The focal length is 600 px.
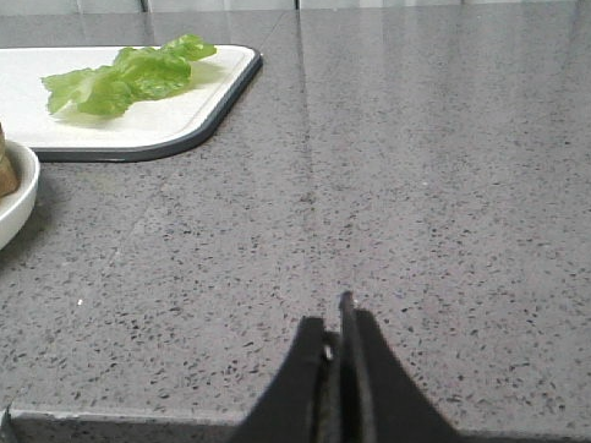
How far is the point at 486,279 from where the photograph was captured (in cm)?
25.0

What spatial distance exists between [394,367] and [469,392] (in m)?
0.123

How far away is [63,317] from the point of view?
252 mm

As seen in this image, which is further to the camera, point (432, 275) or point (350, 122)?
point (350, 122)

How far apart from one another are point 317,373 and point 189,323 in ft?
0.522

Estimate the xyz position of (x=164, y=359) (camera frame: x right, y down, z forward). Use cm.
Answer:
(-4.8, 5.0, 22.7)

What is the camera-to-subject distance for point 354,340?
0.100m

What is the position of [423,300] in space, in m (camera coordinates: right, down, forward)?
(0.052, 0.032, 0.242)

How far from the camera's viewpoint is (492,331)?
0.225 m

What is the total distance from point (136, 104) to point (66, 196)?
12.8cm

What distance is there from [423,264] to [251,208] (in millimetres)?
100

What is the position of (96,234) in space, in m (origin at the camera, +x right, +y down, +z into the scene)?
(-0.098, 0.006, 0.306)

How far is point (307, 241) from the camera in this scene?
0.937ft

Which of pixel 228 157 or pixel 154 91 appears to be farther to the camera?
pixel 154 91

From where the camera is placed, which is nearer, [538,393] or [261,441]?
[261,441]

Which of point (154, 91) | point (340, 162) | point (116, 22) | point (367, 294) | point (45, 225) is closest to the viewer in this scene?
point (367, 294)

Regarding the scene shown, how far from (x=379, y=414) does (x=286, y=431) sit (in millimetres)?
12

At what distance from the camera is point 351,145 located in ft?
1.235

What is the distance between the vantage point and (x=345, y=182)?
33.4 centimetres

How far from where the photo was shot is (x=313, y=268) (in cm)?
26.7

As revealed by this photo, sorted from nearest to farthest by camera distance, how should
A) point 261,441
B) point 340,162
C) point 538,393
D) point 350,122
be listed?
point 261,441 < point 538,393 < point 340,162 < point 350,122

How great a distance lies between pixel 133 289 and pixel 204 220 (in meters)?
0.059

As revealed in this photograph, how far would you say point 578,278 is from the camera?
0.809 feet
